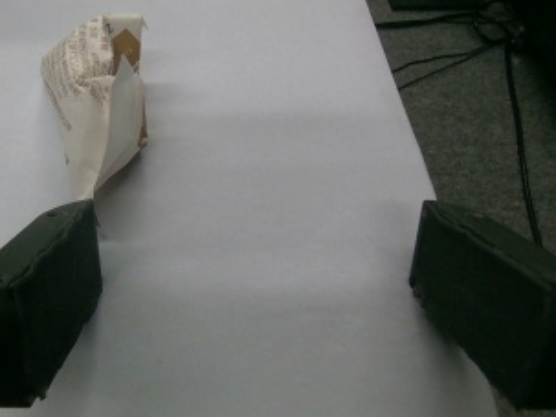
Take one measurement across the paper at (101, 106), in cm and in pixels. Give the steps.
Actual span ≈ 2.3 cm
Opposite edges: (56, 108), (144, 106)
Span in the image = √((144 - 56)² + (108 - 106)²) = 88 px
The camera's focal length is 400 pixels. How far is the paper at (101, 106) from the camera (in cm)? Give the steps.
Distance = focal length · actual span / span in the image = 400 · 2.3 / 88 = 10.5 cm
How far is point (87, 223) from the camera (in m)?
0.081
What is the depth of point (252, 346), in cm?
9.4
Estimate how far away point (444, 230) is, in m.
0.076
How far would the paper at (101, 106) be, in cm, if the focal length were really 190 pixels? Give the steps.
Distance = focal length · actual span / span in the image = 190 · 2.3 / 88 = 5.0 cm
